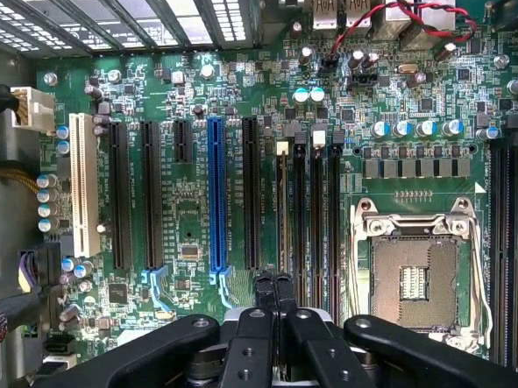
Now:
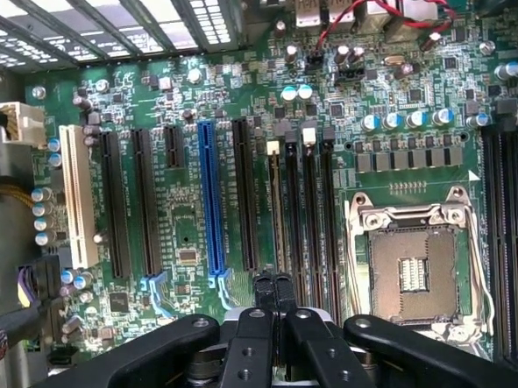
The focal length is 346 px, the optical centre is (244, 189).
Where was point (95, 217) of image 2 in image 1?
[100, 207]
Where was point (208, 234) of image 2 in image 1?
[211, 230]
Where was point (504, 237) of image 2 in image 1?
[506, 251]
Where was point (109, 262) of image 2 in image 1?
[111, 252]
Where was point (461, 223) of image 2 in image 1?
[464, 235]
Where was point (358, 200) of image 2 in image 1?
[363, 205]
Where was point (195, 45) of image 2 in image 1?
[211, 41]
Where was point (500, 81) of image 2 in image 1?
[511, 96]
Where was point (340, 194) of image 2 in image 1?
[346, 199]
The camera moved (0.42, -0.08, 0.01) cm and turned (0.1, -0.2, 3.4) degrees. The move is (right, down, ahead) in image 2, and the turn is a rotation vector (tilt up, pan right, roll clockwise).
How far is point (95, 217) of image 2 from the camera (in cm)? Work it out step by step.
In image 1: (100, 207)
Lens distortion: small
Corrected for the turn = (100, 207) rotated by (-0.1, 0.2, -3.4) degrees = (103, 216)
Disparity in x = 103 − 95 = 8 px, too small to triangulate
Depth ≈ 21.8 cm
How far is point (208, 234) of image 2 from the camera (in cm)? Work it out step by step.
In image 1: (211, 230)
Lens distortion: small
Corrected for the turn = (211, 230) rotated by (-0.1, 0.2, -3.4) degrees = (215, 232)
Disparity in x = 215 − 208 = 7 px, too small to triangulate
Depth ≈ 20.4 cm
